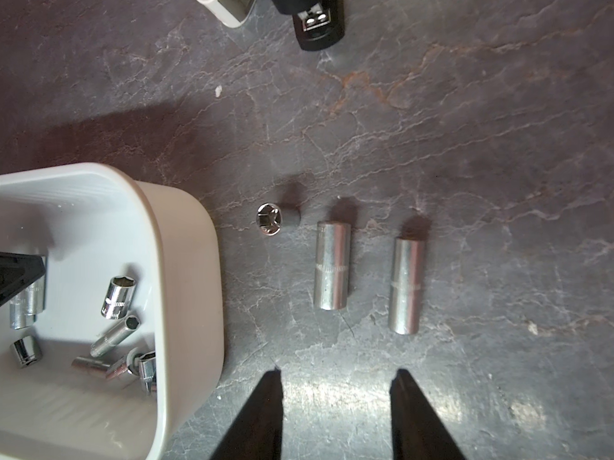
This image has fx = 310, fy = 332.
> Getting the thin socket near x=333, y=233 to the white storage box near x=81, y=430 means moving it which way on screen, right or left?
left
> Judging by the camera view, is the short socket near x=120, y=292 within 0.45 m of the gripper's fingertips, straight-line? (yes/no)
Yes
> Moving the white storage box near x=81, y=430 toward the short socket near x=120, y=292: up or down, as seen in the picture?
up
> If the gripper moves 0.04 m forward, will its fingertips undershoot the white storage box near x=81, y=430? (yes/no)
Yes
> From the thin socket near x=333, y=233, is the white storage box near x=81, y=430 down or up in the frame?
down
